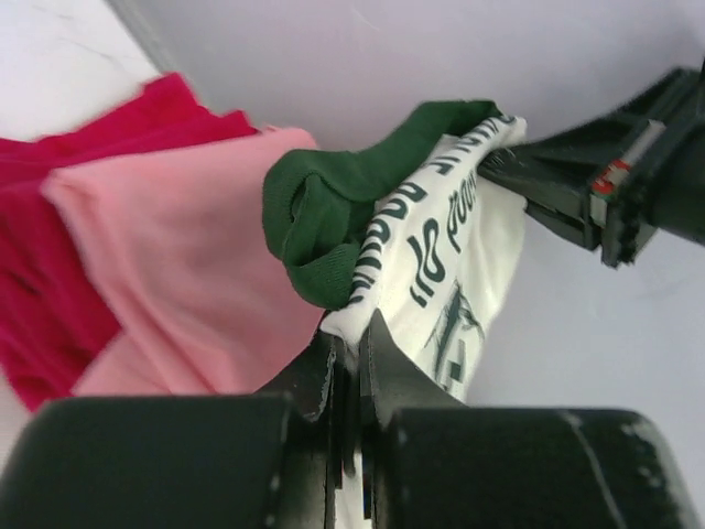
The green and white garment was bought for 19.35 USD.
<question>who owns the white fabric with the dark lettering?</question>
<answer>Can't tell who owns it from the photo.</answer>
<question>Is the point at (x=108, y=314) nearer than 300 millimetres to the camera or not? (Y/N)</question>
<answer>Y.</answer>
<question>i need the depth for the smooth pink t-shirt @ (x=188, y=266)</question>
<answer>206 millimetres.</answer>
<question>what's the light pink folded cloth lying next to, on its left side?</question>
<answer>a crimson red cloth</answer>
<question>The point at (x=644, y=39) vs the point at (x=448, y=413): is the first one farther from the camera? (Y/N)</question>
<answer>Y.</answer>
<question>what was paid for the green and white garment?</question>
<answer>It was bought for 19.35 USD.</answer>
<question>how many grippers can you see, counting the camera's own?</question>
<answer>two</answer>
